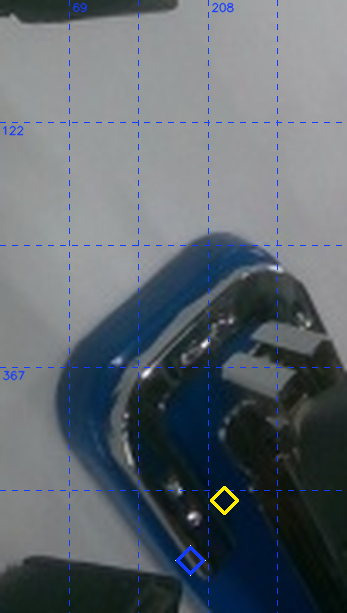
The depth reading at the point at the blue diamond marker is 15 centimetres.
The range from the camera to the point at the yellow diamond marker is 15 centimetres.
